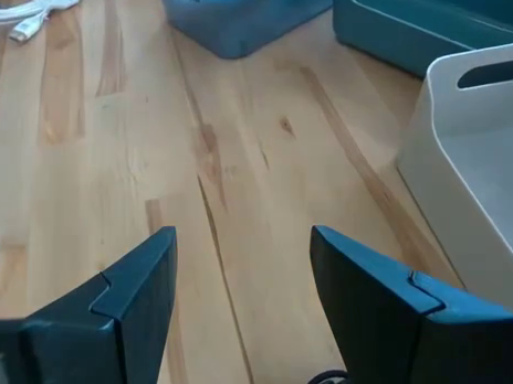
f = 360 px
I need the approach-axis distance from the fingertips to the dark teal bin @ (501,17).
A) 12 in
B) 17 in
A

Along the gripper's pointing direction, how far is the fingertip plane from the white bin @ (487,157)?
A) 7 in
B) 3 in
A

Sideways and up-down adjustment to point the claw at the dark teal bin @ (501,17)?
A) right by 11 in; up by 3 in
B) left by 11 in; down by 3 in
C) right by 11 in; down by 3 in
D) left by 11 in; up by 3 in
A

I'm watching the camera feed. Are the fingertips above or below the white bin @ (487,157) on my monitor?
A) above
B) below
B

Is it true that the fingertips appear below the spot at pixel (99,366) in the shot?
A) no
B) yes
A

